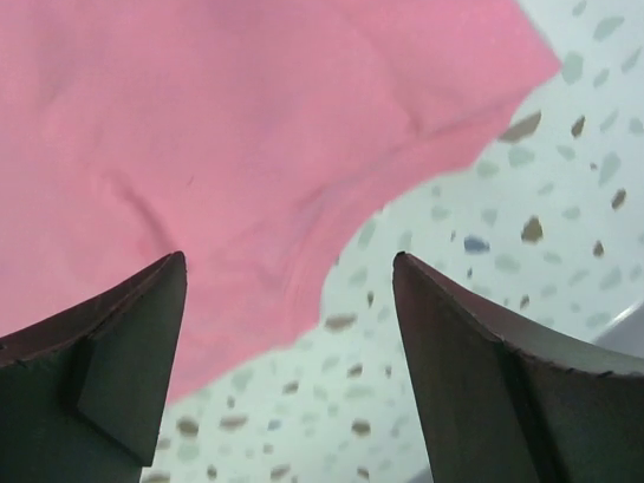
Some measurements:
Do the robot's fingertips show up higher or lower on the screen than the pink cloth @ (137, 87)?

In the camera image, the robot's fingertips appear lower than the pink cloth @ (137, 87).

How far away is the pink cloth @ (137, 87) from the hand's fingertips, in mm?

Estimated at 139 millimetres.

